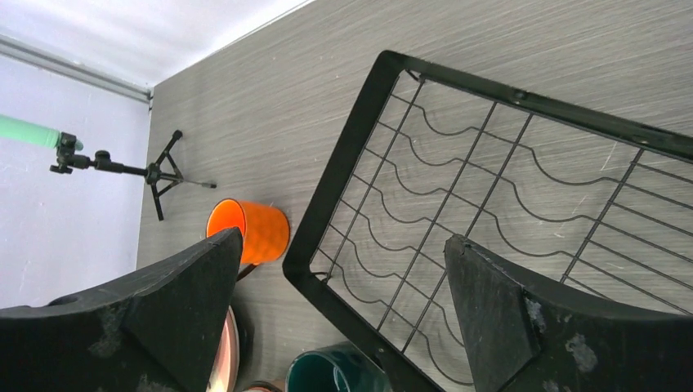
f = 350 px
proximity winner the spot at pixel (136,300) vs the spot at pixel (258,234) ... spot at pixel (136,300)
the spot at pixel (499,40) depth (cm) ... 38.0
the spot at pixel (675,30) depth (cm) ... 29.5
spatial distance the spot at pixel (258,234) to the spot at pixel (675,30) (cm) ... 47.2
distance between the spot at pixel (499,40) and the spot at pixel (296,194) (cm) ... 32.7
